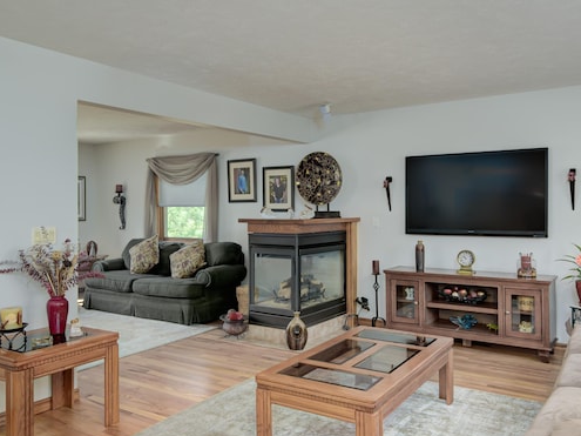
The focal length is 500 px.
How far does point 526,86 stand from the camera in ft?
14.8

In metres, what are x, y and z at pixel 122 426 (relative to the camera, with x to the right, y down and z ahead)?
(-1.04, 1.28, 3.12)

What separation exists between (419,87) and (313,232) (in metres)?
1.76

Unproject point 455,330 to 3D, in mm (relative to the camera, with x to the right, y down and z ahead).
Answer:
(1577, 1072, 4733)

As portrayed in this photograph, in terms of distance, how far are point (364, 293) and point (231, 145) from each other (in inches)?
108

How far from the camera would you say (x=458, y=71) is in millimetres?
3960

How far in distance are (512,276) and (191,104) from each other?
10.9 ft

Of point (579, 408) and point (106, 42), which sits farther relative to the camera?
point (106, 42)

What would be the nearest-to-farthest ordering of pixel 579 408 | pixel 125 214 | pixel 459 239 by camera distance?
pixel 579 408 → pixel 459 239 → pixel 125 214

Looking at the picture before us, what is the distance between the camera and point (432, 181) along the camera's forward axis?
5.24m

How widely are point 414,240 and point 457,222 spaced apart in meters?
0.52

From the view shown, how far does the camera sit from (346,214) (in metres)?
5.90

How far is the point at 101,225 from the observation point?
8.38 m

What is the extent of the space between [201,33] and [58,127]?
3.98 ft

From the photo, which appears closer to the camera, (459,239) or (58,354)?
(58,354)

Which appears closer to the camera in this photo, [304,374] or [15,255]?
[304,374]

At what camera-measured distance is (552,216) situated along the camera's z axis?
464 cm

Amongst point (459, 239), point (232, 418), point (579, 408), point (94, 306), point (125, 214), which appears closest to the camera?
point (579, 408)

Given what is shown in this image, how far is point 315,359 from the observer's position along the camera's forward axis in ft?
9.70

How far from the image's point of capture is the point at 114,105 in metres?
3.81

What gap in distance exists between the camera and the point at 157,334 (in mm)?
5363

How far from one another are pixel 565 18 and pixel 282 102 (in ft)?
9.25

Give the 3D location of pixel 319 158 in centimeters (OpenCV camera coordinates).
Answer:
(35, -72, 595)
